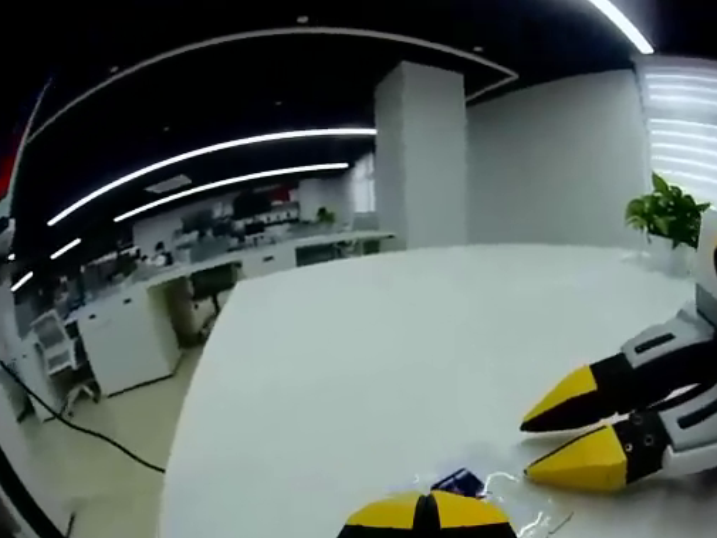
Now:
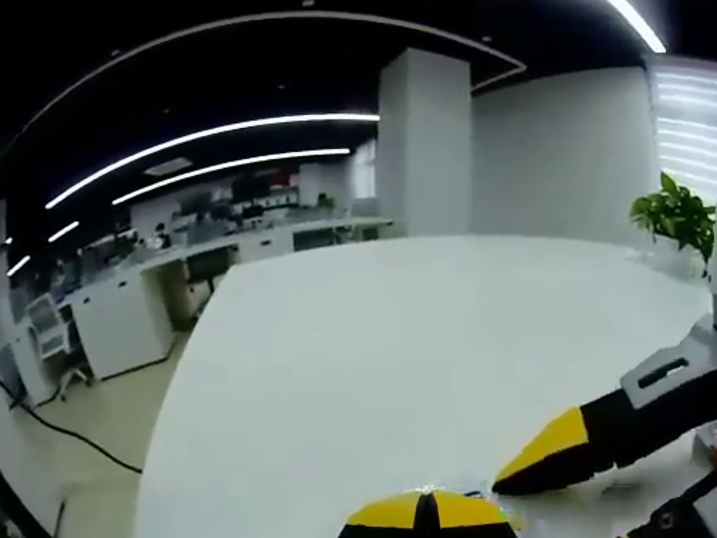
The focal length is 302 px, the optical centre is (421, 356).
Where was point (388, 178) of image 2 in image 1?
[387, 191]
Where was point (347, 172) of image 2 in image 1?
[346, 186]
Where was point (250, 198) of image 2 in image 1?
[251, 214]
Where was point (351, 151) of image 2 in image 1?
[349, 165]
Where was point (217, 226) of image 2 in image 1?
[220, 243]
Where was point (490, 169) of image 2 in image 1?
[487, 178]
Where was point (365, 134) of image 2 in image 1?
[363, 148]
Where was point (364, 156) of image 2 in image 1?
[362, 170]
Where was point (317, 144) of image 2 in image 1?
[315, 159]
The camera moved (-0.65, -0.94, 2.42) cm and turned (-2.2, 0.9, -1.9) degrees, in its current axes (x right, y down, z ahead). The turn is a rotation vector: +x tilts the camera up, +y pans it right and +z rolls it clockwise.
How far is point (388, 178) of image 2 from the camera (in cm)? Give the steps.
Match in image 1: (387, 191)
Lens distortion: too large to triangulate
Depth ≈ 245.8 cm
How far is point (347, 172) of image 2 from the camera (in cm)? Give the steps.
Match in image 1: (346, 186)
Lens distortion: too large to triangulate
Depth ≈ 428.7 cm
